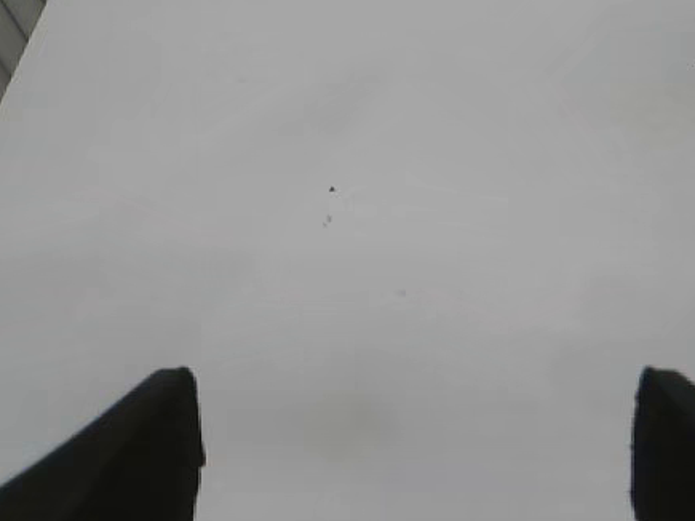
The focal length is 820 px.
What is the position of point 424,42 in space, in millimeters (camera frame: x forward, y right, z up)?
(496, 47, 132)

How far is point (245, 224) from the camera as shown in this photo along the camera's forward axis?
0.434 meters

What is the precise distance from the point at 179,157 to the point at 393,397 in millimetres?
189

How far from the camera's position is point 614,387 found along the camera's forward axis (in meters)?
0.360

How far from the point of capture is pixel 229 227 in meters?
0.435

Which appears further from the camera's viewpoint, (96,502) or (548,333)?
(548,333)

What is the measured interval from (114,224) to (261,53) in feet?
0.463

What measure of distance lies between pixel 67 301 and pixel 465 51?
0.262 m

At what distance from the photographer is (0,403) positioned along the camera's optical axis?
0.394 meters

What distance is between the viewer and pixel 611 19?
0.491 meters

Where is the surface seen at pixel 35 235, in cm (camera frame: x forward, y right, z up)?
(44.5, -16.1, 1.3)

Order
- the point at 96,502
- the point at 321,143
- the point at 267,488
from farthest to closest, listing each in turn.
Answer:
the point at 321,143
the point at 267,488
the point at 96,502

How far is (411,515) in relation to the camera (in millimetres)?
342

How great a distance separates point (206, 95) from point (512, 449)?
0.892ft

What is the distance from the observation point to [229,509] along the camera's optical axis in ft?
1.162

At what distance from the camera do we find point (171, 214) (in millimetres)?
444

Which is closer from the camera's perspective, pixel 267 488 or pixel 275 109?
pixel 267 488

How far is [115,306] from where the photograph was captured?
41.6 centimetres

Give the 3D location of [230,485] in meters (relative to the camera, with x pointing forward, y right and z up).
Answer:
(0.359, -0.049, -0.095)

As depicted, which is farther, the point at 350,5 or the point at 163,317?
the point at 350,5

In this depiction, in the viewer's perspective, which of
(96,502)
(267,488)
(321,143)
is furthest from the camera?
(321,143)

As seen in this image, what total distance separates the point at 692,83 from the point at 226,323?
29.0 centimetres

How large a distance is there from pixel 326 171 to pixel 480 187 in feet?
0.274
